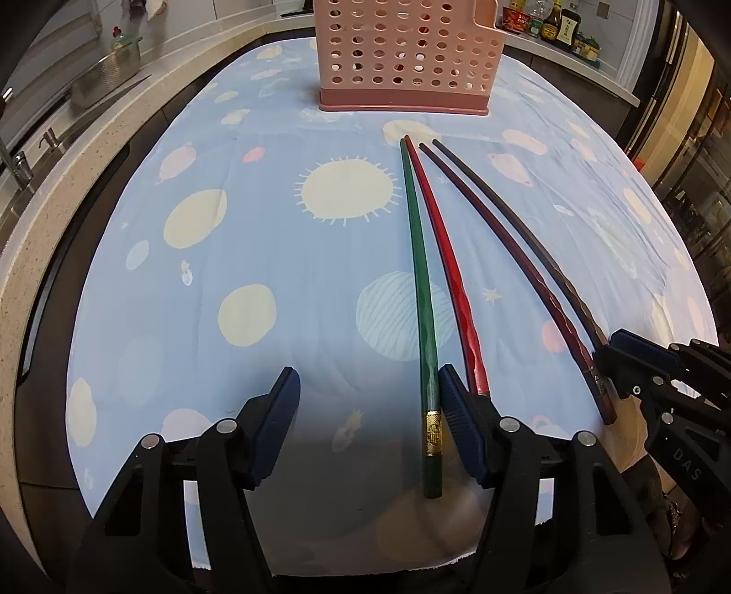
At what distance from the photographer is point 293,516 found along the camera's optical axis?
0.297 ft

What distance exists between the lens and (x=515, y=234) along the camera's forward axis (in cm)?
16.0

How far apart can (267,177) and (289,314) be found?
110 mm

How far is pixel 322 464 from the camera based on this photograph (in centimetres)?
10.3

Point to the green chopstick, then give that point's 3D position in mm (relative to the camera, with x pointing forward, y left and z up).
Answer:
(418,274), at (145, -27, 11)

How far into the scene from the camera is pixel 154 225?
0.534ft

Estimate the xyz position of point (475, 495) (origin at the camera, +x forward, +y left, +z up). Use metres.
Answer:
(0.094, -0.048, -0.088)

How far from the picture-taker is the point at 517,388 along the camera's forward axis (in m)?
0.117

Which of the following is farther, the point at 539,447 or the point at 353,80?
the point at 353,80

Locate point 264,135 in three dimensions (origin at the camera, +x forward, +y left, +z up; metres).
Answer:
(0.208, 0.090, 0.143)

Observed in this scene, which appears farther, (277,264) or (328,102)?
(328,102)

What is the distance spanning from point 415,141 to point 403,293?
141 mm

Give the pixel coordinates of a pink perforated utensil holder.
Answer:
(407, 55)

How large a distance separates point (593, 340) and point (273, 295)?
0.186 metres

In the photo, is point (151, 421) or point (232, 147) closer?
point (151, 421)

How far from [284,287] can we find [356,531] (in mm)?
123

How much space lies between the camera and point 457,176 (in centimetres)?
17.9

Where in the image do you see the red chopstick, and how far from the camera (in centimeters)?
(450, 274), 14.3 centimeters

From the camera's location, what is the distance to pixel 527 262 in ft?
0.485

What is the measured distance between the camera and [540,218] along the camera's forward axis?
0.556 ft

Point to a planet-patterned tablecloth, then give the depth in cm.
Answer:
[229,206], 16.8 cm
